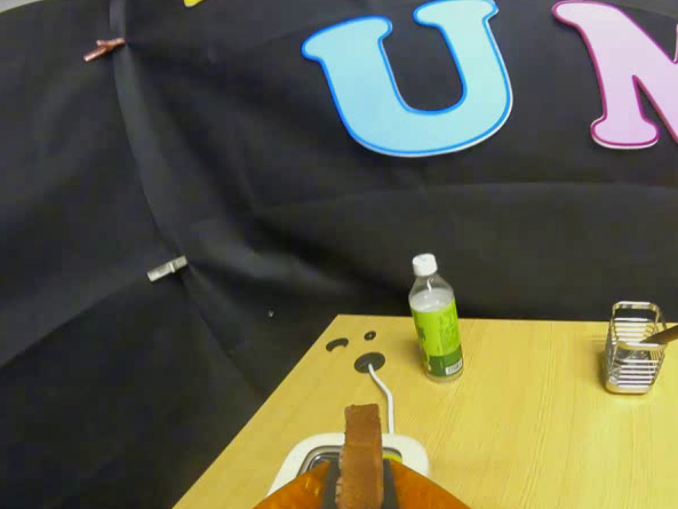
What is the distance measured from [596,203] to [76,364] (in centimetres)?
96.8

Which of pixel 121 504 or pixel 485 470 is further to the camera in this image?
pixel 121 504

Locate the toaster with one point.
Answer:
(310, 459)

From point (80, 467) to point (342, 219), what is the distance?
777 millimetres

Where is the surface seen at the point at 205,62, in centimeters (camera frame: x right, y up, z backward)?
(-27.4, 46.5, -63.7)

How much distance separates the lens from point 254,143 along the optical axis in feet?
2.261

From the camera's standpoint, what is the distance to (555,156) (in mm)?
486

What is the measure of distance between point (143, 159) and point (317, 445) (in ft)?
2.463

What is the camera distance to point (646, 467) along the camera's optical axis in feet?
0.775

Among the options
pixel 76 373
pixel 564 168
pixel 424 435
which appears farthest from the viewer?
pixel 76 373

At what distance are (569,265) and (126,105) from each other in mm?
970

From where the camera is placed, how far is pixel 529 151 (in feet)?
1.647

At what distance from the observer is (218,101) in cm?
67.1

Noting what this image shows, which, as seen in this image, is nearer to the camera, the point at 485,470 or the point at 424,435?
the point at 485,470

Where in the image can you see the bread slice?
(361, 464)

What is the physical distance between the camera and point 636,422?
302 mm

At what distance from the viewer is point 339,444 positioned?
9.92 inches

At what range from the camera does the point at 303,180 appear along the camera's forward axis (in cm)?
68.9

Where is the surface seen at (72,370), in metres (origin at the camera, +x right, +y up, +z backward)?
(-0.521, -0.221, -0.556)
